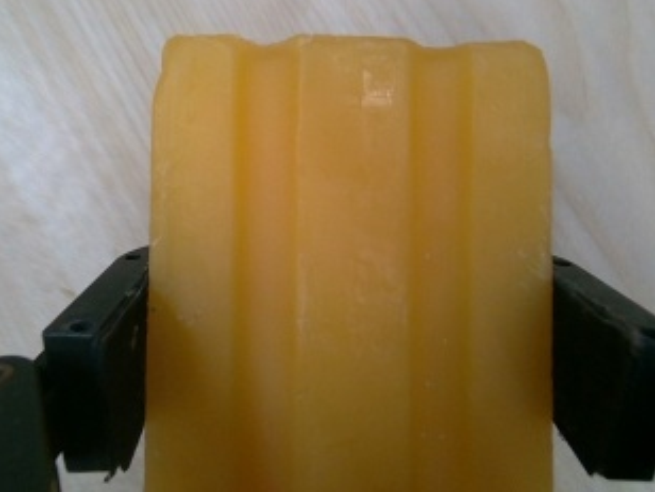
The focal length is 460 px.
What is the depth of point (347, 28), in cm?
11.8
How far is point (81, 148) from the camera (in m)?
0.114
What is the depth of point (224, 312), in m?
0.075
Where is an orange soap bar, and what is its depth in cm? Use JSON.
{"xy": [347, 367], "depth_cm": 7.4}
